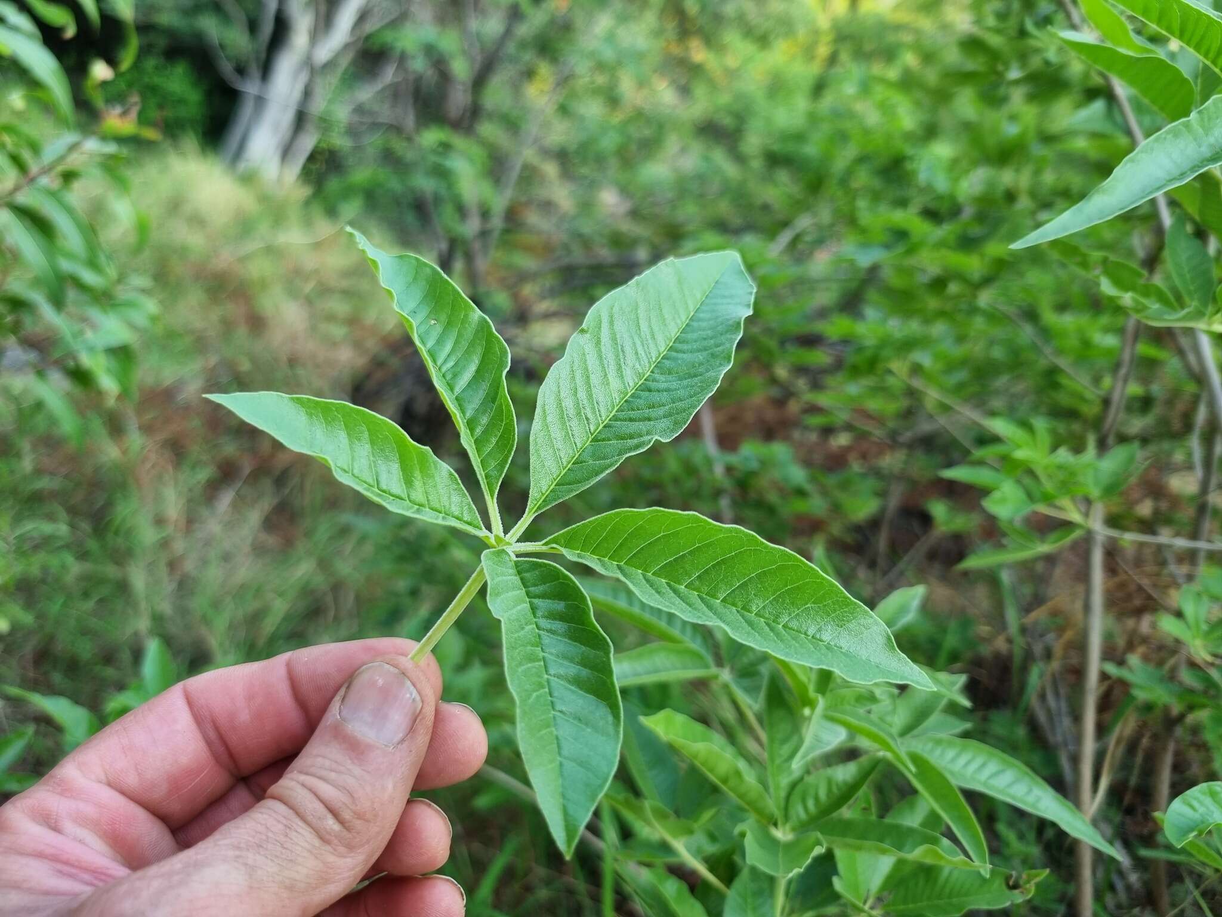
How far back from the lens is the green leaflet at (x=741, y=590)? 18.8 centimeters.
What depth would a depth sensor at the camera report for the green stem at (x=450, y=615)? 20.4 centimeters.
